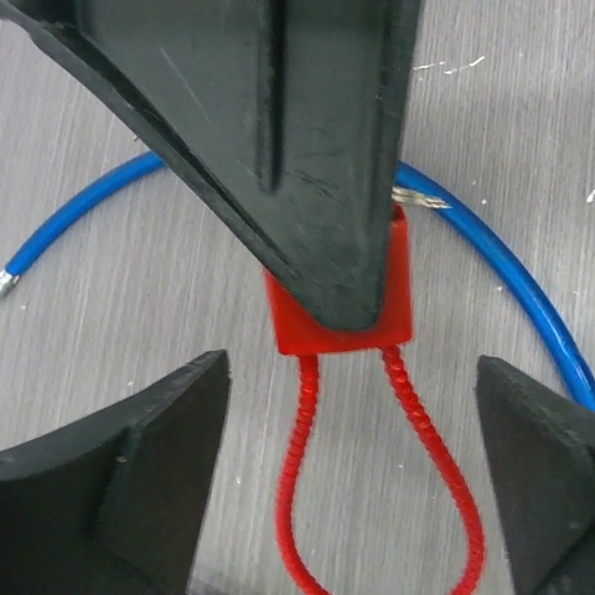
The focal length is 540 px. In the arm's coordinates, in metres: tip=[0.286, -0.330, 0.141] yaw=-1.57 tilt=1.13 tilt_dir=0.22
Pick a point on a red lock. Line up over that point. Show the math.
Red lock: at (304, 337)
Where the gripper would land: (349, 364)
Gap right in the image: about 0.004 m
Gap up in the image: about 0.003 m
Image right, in the arm's axes = (cos(yaw), sin(yaw)) = (cos(-1.57), sin(-1.57)) = (0.001, -1.000)
Image up, in the arm's axes = (-sin(yaw), cos(yaw)) = (1.000, 0.001)
Move = gap right * image right + gap up * image up = 0.004 * (0.001, -1.000) + 0.003 * (1.000, 0.001) = (0.003, -0.004) m
New position = tip + move = (0.286, -0.330) + (0.003, -0.004) = (0.289, -0.334) m
Distance to move = sqrt(0.003^2 + (-0.004)^2) = 0.005 m
Lined up before moving (within 0.02 m)? 0.005 < 0.02, so yes
